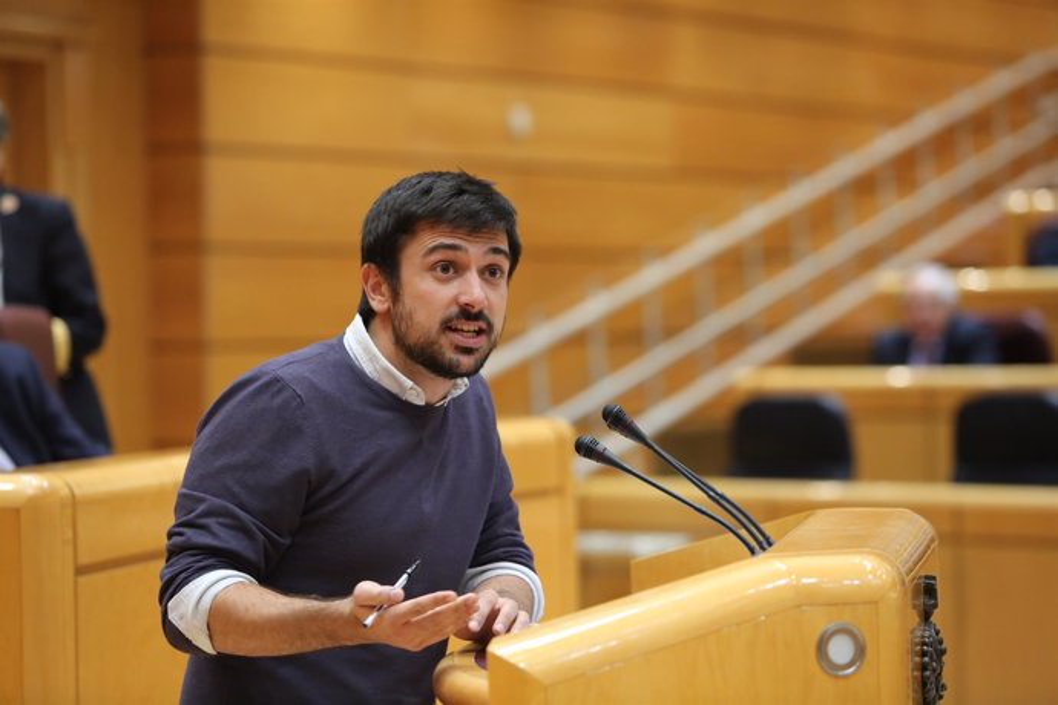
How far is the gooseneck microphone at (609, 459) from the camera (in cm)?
381.4
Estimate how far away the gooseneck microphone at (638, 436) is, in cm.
382.2
